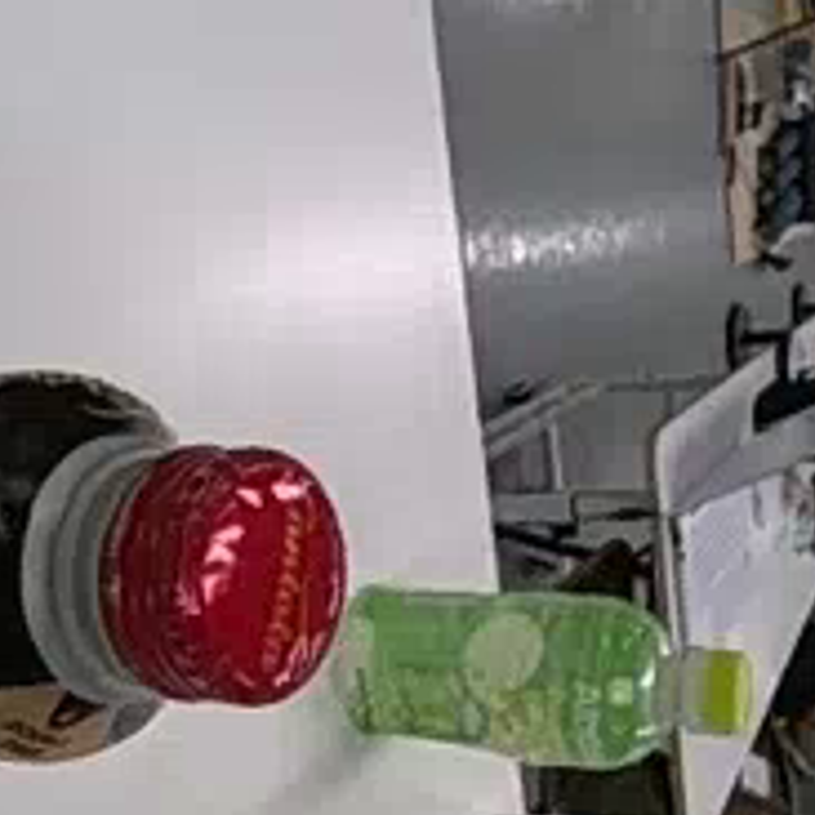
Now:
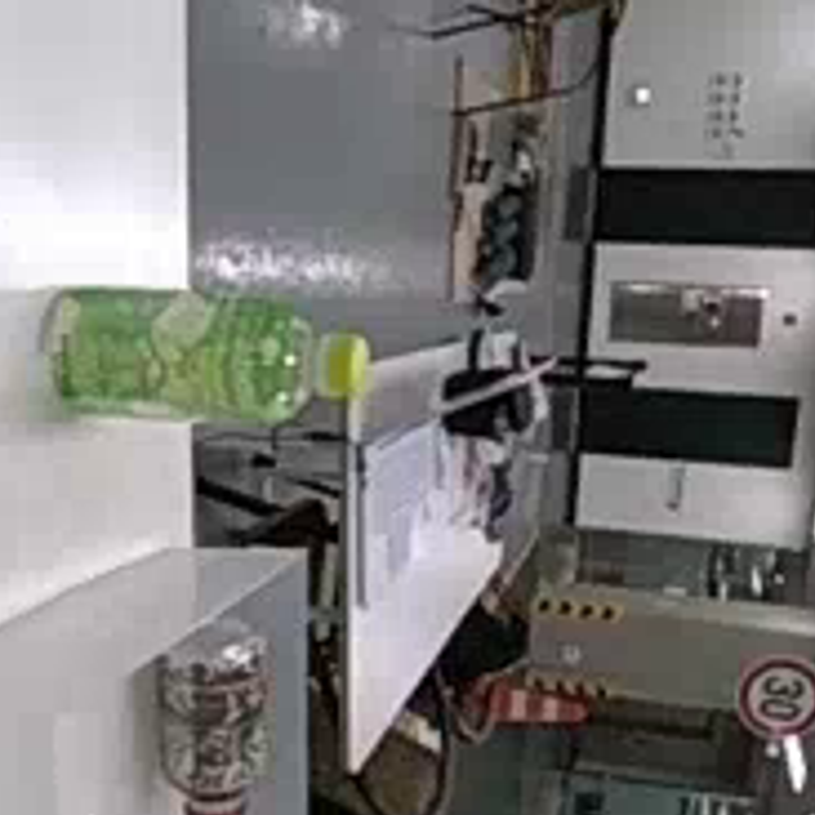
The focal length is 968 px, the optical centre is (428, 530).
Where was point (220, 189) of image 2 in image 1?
[480, 208]
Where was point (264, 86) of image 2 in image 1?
[513, 88]
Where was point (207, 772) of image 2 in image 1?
out of view
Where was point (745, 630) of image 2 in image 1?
out of view
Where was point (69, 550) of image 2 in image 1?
out of view
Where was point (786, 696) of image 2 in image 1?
out of view
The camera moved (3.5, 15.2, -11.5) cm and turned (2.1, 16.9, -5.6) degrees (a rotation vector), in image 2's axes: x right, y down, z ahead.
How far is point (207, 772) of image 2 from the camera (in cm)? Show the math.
In image 1: out of view, so can't triangulate
Estimated depth ≈ 57.8 cm
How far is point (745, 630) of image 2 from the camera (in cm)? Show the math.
In image 1: out of view, so can't triangulate
Estimated depth ≈ 759.6 cm
